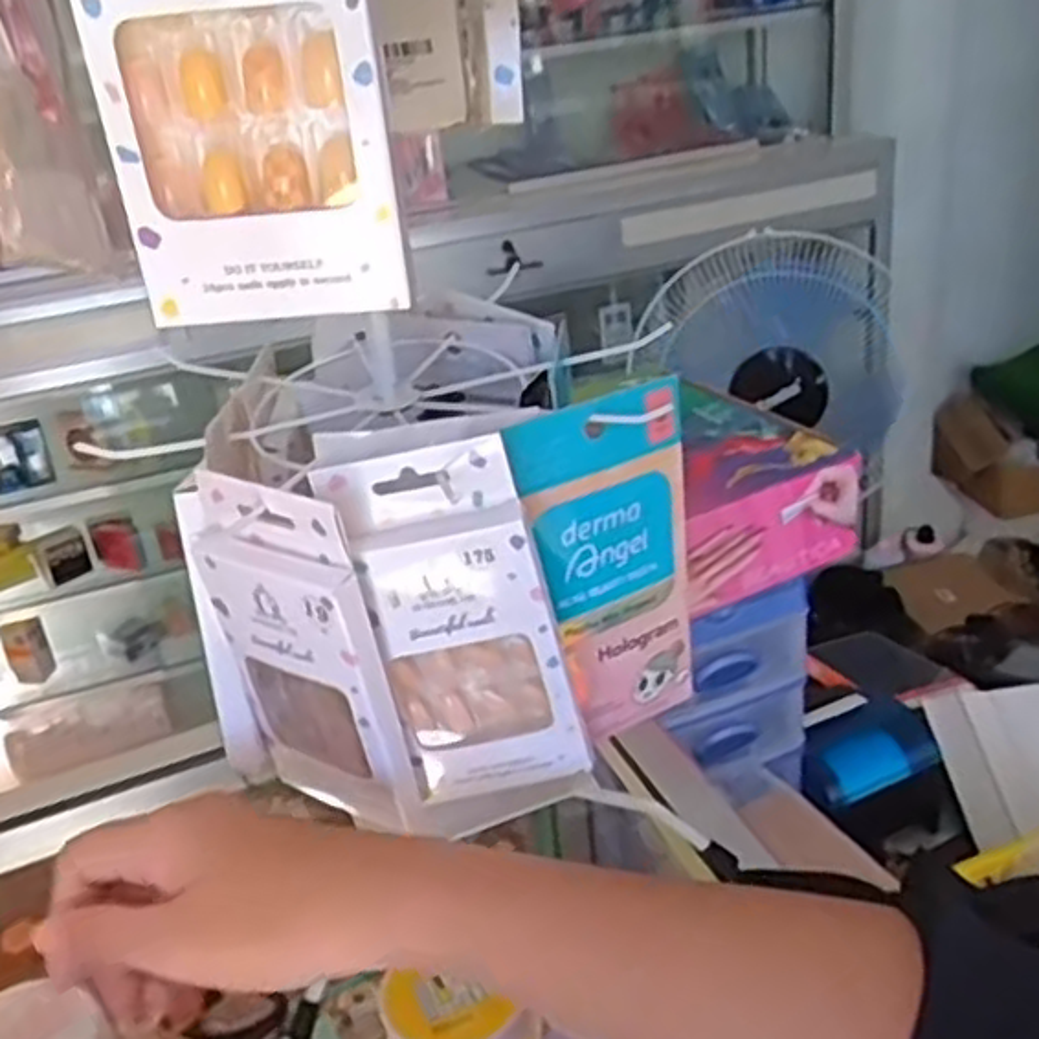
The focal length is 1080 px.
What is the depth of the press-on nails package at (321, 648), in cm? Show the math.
Endpoints: (247, 482), (357, 815)
Real span ≈ 12.7 cm
Apparent span = √((357 − 247)² + (815 − 482)²) = 351 px
Depth = focal length × real span / apparent span = 1080 × 12.7 / 351 = 39.1 cm
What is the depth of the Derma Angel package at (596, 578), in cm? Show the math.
Endpoints: (586, 400), (673, 706)
Real span ≈ 12.2 cm
Apparent span = √((673 − 586)² + (706 − 400)²) = 318 px
Depth = focal length × real span / apparent span = 1080 × 12.2 / 318 = 41.4 cm
